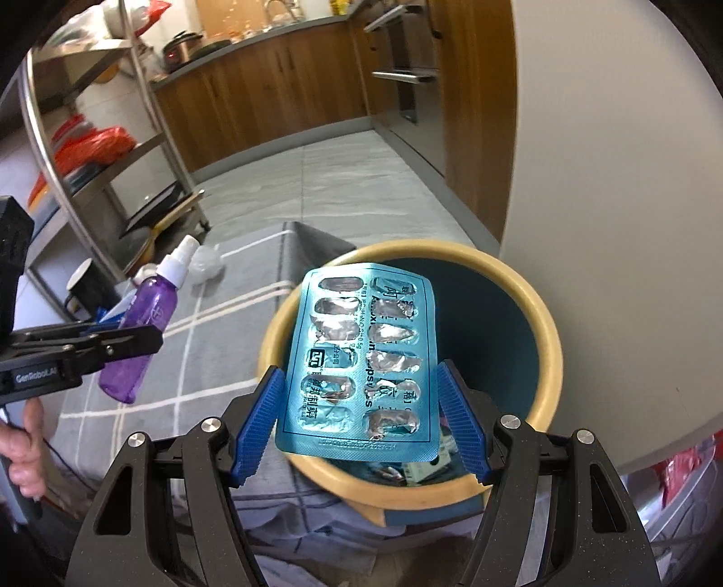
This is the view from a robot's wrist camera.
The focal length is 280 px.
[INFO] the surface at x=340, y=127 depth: 1.465 metres.
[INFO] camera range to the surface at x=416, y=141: 0.832 metres.
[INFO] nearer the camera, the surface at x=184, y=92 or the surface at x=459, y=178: The surface at x=459, y=178.
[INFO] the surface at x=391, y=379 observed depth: 0.113 metres.
